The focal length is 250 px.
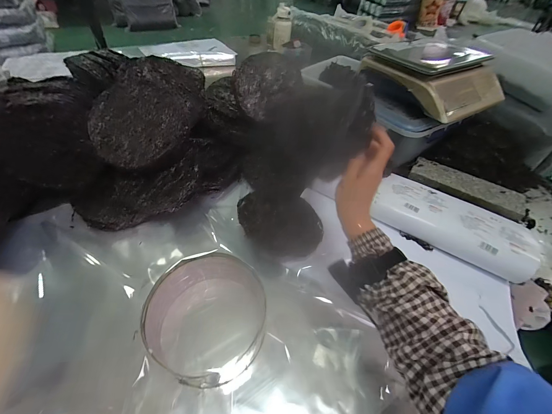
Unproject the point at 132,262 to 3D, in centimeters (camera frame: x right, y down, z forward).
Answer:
(-30.6, 11.8, 53.1)

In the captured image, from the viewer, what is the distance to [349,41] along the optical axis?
1.283 m

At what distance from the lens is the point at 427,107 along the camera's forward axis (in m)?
0.679

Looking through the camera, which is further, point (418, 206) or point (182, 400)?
point (418, 206)

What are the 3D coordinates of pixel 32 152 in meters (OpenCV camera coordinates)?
(-0.544, -0.122, 0.555)

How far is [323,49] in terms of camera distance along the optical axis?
54.44 inches

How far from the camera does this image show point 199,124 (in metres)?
0.719

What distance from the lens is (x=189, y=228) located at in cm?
60.1

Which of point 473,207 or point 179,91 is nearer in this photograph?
point 473,207

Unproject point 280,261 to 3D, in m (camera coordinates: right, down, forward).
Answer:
(0.009, 0.117, 0.533)

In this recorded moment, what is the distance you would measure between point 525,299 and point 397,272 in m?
0.467

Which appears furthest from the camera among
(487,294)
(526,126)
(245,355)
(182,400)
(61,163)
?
(526,126)

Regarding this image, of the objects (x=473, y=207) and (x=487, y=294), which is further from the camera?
(x=473, y=207)

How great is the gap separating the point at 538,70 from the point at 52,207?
1.538 meters

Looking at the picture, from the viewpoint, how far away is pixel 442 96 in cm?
66.1

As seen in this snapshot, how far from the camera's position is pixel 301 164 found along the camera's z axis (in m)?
0.702

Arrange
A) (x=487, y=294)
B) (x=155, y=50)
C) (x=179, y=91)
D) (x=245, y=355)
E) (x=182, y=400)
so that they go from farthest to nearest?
(x=155, y=50), (x=179, y=91), (x=487, y=294), (x=245, y=355), (x=182, y=400)

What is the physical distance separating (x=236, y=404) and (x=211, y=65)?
1390 millimetres

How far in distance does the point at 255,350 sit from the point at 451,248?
48.5 cm

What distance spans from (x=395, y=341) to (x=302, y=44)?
5.186ft

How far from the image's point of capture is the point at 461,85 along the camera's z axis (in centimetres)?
67.8

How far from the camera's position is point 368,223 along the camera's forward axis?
361 mm

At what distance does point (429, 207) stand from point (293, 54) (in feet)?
3.944
